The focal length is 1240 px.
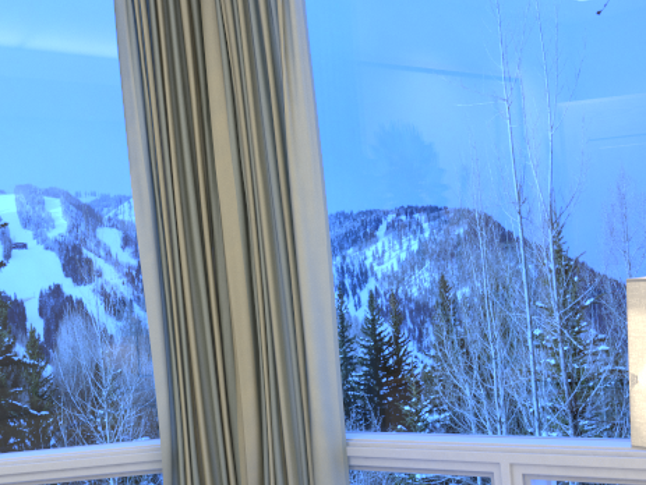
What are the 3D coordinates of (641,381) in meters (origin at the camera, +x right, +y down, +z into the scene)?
(0.58, 0.26, 2.36)

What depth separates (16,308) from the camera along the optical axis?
3468 mm

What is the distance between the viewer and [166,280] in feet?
11.3

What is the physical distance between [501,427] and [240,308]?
771 mm

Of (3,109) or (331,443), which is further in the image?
(3,109)

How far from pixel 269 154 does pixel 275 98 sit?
5.9 inches

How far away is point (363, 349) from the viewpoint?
10.9ft

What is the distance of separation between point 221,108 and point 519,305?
98cm

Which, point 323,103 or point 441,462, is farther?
point 323,103

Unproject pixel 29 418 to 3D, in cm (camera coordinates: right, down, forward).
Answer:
(-84, 51, 346)

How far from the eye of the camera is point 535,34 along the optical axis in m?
2.99

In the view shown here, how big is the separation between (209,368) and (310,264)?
0.44 m

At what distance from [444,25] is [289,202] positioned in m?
0.60

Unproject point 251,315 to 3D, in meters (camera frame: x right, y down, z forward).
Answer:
(-0.20, 0.20, 3.39)

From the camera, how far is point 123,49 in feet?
11.2

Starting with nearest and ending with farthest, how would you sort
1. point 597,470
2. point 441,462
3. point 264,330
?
point 597,470 → point 441,462 → point 264,330

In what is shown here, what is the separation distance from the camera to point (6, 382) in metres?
3.46

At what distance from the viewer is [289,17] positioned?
328cm

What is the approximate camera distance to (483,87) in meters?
3.08

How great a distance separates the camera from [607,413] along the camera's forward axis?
292 cm

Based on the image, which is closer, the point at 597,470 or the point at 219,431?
the point at 597,470

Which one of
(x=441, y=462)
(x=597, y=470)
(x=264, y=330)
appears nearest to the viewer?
(x=597, y=470)

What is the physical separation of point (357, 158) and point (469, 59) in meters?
0.40
